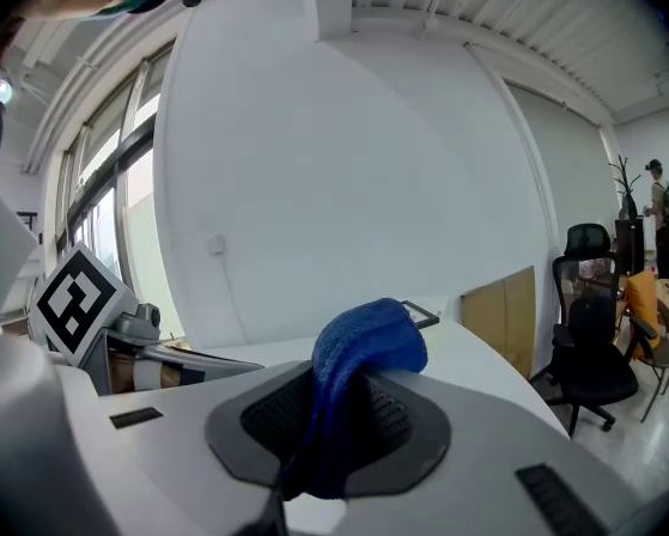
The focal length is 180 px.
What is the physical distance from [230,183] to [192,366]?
2.801 feet

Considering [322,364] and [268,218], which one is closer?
[322,364]

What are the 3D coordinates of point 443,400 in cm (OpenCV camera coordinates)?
(4.1, 4.9, 5.3)

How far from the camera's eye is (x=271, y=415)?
0.06 metres

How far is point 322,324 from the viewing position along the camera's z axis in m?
0.77

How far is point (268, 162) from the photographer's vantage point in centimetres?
70.8

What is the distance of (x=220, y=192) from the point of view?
0.71 meters

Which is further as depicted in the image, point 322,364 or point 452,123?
point 452,123

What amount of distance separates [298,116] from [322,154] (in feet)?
0.80

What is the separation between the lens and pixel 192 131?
26.62 inches

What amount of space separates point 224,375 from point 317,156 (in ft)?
2.70

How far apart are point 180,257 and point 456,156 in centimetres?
144.8

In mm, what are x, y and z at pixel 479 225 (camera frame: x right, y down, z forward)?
(708, -209, 738)

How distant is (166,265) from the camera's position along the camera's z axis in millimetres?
717

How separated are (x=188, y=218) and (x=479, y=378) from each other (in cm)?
117.5

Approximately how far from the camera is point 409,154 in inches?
27.85

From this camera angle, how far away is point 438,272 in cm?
75.7

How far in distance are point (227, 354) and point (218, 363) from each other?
0.72 metres

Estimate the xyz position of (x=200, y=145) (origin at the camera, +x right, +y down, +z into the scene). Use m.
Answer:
(-0.680, -0.629, 0.688)

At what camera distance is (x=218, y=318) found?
75.6cm

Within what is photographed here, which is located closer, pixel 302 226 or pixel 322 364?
pixel 322 364
